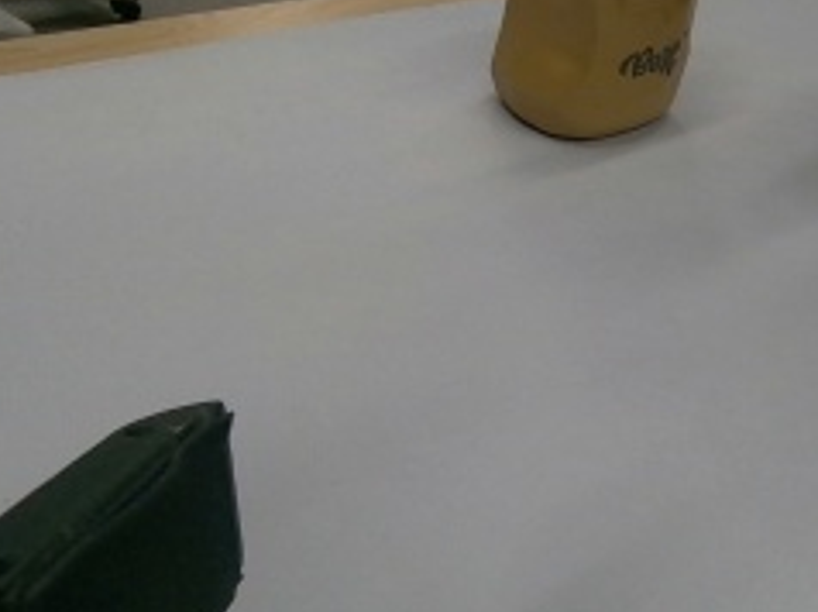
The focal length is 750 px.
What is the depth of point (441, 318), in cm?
22.5
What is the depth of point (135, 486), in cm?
7.1
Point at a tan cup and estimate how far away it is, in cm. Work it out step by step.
Position in the image: (592, 49)
Endpoints: (493, 56), (685, 56)
Size in the image = 685 − 493 = 192 px
Actual size ≈ 8.0 cm
Depth = focal length × actual size / size in the image = 750 × 8.0 / 192 = 31.2 cm
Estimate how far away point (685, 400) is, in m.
0.209
